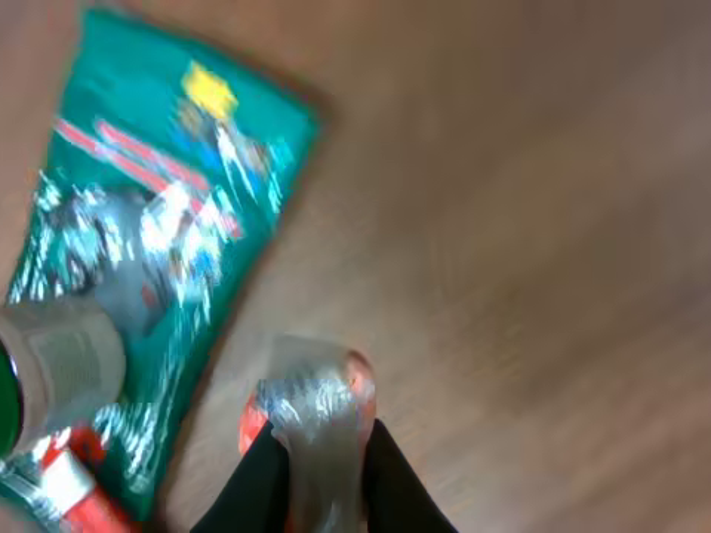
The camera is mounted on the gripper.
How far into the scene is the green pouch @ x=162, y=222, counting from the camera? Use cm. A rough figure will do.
Roughly 21 cm
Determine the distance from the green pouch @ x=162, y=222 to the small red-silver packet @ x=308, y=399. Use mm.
Roughly 161 mm
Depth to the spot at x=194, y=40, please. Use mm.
Roughly 212 mm
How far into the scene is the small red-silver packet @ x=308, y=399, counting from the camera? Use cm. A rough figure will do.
Roughly 8 cm
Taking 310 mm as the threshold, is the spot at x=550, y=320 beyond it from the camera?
No
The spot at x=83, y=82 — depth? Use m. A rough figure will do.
Roughly 0.22 m
